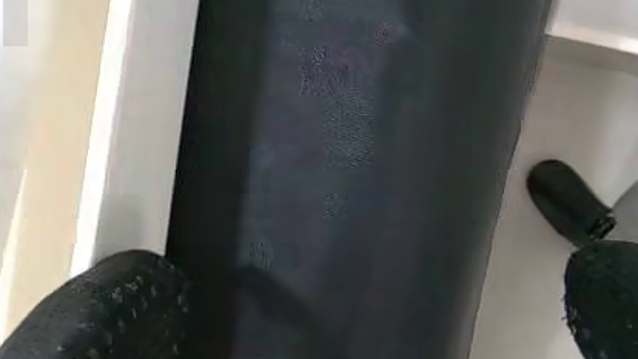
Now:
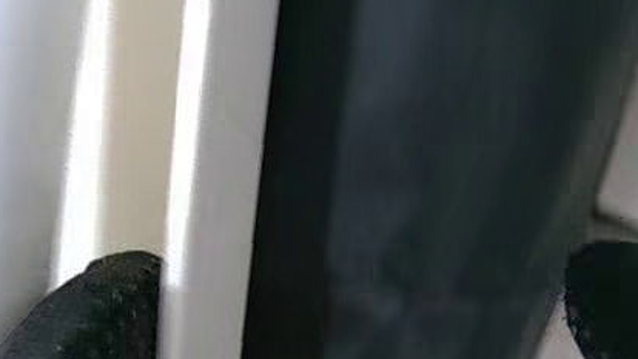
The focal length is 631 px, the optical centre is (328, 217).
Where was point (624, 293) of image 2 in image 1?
on the gripper
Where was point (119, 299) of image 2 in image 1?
on the gripper
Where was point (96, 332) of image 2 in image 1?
on the gripper
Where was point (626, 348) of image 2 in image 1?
on the gripper
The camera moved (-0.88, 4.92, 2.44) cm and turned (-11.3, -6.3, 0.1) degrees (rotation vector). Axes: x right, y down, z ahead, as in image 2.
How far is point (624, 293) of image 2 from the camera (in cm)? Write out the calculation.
Match in image 1: it moves with the camera, so can't triangulate
Estimated depth ≈ 8.5 cm
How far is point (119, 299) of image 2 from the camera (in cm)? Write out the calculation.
Match in image 1: it moves with the camera, so can't triangulate
Estimated depth ≈ 8.3 cm
